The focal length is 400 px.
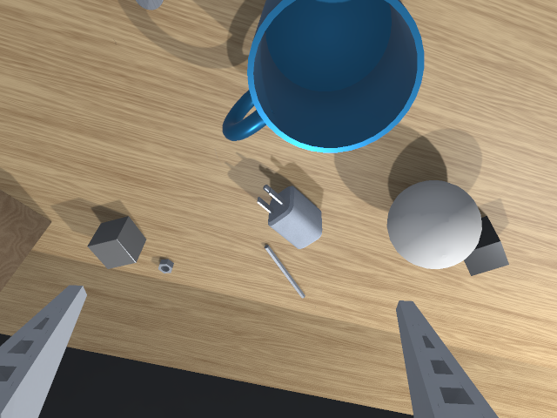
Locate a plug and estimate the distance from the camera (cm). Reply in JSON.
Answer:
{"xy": [293, 216], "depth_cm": 30.5}

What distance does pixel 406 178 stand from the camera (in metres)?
0.319

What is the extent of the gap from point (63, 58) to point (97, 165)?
0.086 meters

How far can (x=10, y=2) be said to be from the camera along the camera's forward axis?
0.251m

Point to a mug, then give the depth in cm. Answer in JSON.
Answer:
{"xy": [330, 73], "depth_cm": 26.4}

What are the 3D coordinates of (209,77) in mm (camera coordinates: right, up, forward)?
(-47, 90, 274)

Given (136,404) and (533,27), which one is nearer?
(533,27)

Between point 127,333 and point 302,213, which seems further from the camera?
point 127,333

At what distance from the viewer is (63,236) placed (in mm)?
382

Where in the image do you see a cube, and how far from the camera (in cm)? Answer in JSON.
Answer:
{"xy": [117, 242], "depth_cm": 33.9}

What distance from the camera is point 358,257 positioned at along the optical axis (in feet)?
1.241

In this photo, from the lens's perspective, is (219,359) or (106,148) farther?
(219,359)

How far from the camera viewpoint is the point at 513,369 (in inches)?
19.20

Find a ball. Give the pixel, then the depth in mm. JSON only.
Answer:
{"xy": [434, 224], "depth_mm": 272}

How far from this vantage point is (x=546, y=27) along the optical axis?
243 millimetres

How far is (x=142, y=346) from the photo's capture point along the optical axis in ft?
1.637

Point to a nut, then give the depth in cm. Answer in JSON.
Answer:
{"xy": [165, 266], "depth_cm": 40.1}

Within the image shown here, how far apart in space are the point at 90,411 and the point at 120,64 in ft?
1.525

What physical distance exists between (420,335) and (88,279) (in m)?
0.392

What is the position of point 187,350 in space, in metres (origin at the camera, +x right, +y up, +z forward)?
(-0.113, -0.176, 0.500)

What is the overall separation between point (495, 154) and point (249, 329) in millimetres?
312

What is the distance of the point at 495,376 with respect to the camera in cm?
50.0
